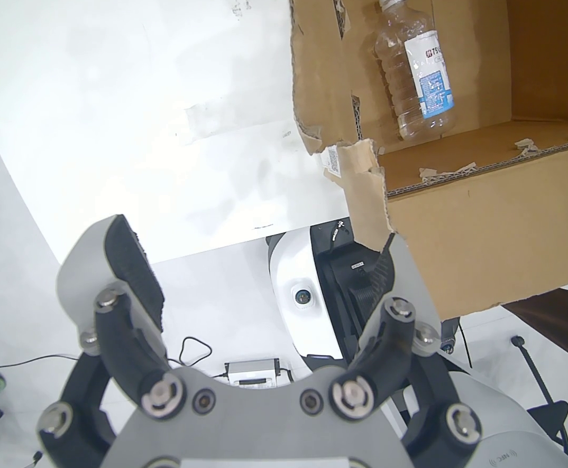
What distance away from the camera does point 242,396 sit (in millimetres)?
62

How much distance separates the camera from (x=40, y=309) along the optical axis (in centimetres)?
110.6

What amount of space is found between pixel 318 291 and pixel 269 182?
0.474 meters

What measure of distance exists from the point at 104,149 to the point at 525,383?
2463 millimetres

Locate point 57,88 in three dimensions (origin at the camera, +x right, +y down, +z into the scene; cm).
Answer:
(-31.4, -20.2, 29.9)

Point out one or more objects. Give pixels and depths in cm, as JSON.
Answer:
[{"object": "box", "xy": [466, 217], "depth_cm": 23.8}]

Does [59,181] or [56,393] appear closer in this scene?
[59,181]

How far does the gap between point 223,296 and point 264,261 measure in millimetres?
260

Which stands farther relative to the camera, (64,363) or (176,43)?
(64,363)

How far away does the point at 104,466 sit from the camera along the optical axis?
46mm

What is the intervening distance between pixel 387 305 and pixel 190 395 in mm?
68

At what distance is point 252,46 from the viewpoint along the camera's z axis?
31.3 cm

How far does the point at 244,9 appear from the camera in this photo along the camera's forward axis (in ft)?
0.969

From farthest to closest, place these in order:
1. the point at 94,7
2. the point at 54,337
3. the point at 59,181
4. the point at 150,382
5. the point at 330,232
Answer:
1. the point at 54,337
2. the point at 330,232
3. the point at 59,181
4. the point at 94,7
5. the point at 150,382

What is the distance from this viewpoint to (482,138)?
1.070 feet

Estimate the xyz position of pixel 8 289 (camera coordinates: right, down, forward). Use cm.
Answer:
(-133.9, 27.9, 105.3)

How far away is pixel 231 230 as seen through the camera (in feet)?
1.345

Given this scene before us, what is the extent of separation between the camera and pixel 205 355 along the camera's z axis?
4.253ft
